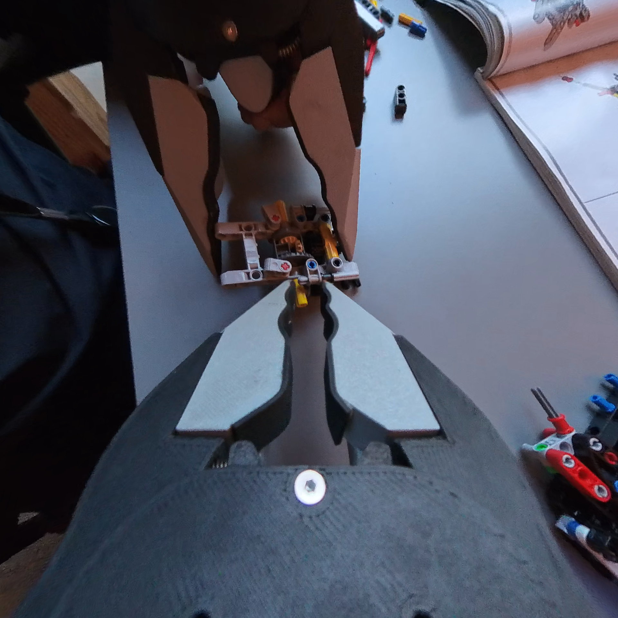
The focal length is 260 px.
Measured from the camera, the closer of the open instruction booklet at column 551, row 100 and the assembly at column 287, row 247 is the assembly.
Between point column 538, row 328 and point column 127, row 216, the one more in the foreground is point column 538, row 328.
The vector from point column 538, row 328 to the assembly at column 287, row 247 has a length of 163 mm.
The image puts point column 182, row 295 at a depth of 179 mm.
